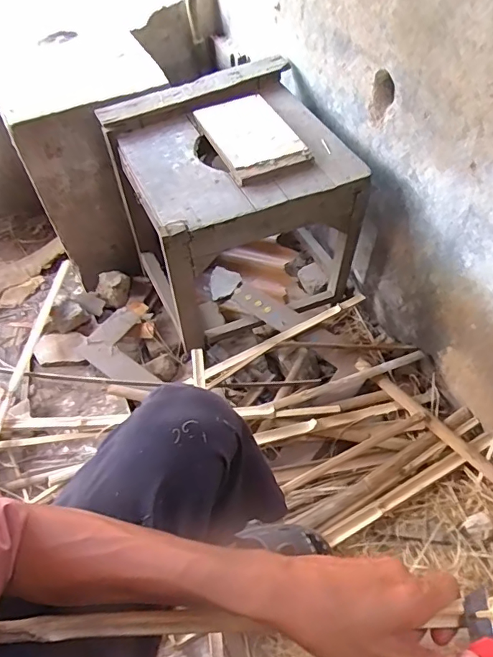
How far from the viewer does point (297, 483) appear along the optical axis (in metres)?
0.935

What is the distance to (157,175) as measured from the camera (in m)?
0.946

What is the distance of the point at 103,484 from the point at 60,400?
0.735 m

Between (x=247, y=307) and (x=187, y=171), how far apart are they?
0.385m

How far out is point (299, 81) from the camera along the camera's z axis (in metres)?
1.158

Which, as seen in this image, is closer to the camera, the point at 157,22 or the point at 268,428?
the point at 268,428

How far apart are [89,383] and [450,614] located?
92.8 centimetres

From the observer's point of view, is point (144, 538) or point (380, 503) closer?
point (144, 538)

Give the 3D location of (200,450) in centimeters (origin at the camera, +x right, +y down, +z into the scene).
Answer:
(-4.1, 10.9, 42.7)

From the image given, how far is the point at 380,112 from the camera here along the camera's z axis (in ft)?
3.043

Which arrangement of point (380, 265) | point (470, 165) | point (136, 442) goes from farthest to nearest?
point (380, 265)
point (470, 165)
point (136, 442)

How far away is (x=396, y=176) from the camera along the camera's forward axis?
942mm

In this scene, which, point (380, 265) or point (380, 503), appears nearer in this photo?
point (380, 503)

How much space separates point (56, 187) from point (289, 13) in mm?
682

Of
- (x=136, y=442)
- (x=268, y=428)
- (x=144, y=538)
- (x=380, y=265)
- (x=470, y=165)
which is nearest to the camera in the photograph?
(x=144, y=538)

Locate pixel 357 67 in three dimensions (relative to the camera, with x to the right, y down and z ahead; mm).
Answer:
(215, -506, 926)

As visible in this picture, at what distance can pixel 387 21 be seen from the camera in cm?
81.0

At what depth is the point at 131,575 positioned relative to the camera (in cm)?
36.4

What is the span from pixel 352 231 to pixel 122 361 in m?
0.602

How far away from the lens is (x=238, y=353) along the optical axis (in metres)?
1.134

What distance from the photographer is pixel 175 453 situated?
0.428 meters

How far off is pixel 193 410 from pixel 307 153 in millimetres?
677

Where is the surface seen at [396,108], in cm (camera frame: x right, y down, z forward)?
(27.5, -40.4, 87.8)
